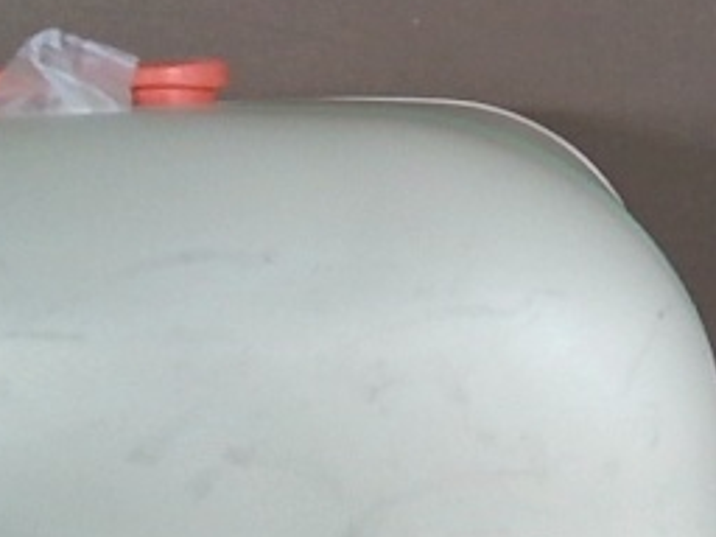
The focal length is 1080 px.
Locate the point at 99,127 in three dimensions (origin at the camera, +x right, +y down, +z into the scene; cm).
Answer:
(-3.8, -2.1, 17.1)

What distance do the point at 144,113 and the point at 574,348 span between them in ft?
0.25

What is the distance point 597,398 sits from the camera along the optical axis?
0.14 meters

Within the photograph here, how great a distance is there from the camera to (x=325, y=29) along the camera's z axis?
0.33 metres

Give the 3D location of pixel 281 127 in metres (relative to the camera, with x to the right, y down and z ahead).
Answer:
(-0.011, -0.021, 0.168)

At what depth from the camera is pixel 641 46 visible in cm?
30.9

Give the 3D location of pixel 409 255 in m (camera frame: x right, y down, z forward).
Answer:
(0.007, -0.002, 0.149)

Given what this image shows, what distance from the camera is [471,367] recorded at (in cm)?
14.6

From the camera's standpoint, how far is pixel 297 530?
15.3 centimetres

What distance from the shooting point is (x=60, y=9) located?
34.0 centimetres

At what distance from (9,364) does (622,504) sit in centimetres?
8.6

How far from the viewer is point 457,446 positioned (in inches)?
5.82

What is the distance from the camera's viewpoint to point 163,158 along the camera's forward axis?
0.16 m

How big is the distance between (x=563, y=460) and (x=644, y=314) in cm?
2.4

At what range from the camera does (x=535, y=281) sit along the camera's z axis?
5.79 inches
